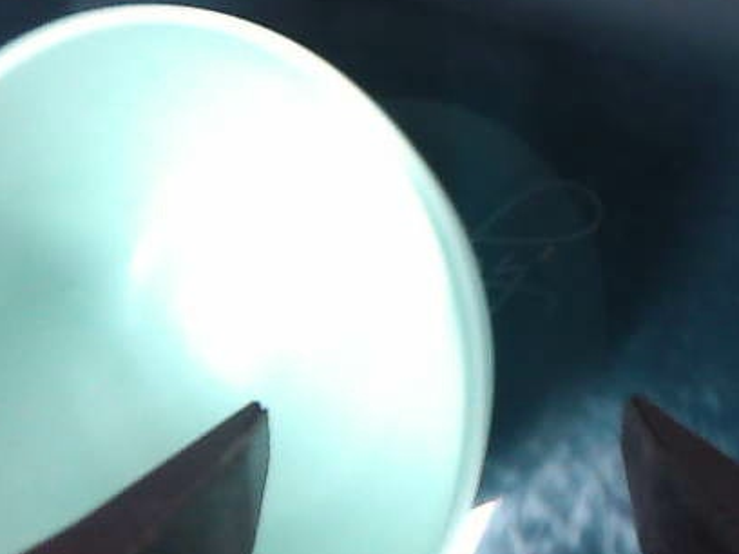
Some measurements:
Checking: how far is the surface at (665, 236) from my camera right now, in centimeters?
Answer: About 15.5 centimeters.
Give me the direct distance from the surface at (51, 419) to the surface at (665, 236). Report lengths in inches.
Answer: About 5.2 inches.
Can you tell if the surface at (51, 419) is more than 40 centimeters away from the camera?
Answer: No.
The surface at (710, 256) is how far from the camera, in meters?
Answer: About 0.152 meters.
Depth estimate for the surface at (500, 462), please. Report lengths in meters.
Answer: About 0.171 meters.
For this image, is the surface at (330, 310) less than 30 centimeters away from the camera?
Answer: Yes.
